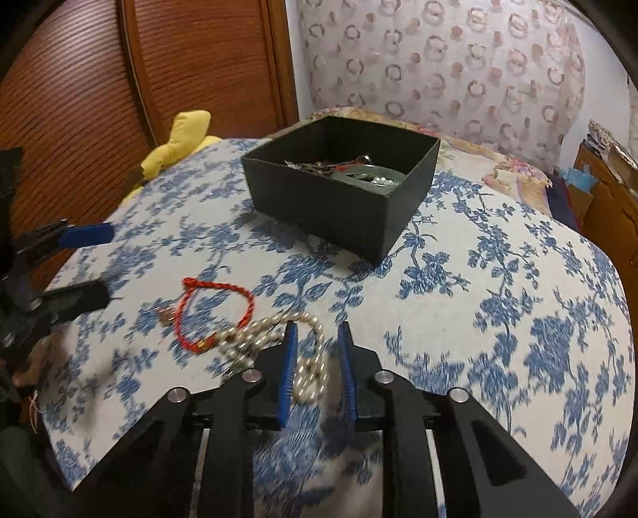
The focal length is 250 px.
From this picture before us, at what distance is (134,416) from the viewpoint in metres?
0.103

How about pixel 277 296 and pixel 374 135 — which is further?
pixel 374 135

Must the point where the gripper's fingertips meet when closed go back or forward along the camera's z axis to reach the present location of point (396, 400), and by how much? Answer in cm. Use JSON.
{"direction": "back", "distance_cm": 6.4}

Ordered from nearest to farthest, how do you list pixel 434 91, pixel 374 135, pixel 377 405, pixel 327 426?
pixel 377 405 → pixel 327 426 → pixel 374 135 → pixel 434 91

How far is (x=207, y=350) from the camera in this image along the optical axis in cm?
13.5

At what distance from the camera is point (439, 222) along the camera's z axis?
19.0cm

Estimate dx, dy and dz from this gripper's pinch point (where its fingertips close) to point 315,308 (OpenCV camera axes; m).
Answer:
(-0.003, -0.012, 0.020)

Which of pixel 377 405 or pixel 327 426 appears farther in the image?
pixel 327 426

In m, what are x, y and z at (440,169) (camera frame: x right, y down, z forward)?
(0.471, -0.381, 0.805)

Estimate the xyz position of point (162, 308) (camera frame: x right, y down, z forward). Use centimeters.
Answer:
(-11.7, 3.0, 15.7)

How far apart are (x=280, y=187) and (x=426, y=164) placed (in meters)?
0.113

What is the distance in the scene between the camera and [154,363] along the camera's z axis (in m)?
0.129

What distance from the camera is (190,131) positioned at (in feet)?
1.674

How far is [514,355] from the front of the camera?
11.0cm

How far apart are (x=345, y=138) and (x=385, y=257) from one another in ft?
0.499

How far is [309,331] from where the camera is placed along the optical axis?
14.0 centimetres

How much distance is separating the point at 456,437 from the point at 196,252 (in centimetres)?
21.2

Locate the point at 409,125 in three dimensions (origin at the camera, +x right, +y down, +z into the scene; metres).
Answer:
(0.492, -0.769, 1.093)

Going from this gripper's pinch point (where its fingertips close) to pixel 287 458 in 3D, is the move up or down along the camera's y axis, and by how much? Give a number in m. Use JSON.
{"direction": "down", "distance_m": 0.057}

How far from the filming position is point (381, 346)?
12.9 cm

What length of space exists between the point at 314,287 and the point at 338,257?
0.030 m

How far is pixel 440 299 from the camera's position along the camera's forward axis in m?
0.144

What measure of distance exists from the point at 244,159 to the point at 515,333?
0.771ft

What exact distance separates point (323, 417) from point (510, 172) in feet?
3.959

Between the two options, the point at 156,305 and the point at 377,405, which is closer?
the point at 377,405

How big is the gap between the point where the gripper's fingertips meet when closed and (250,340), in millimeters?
40

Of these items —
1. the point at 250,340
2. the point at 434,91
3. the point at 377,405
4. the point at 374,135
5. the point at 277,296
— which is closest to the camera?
the point at 377,405
